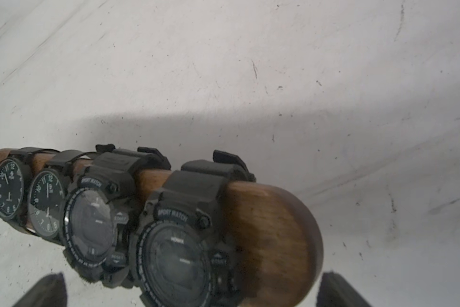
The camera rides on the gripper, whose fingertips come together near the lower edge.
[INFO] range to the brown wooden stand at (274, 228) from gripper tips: 5.4 centimetres
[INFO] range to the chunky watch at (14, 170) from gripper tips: 18.8 centimetres
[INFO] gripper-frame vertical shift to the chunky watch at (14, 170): down by 5.3 centimetres
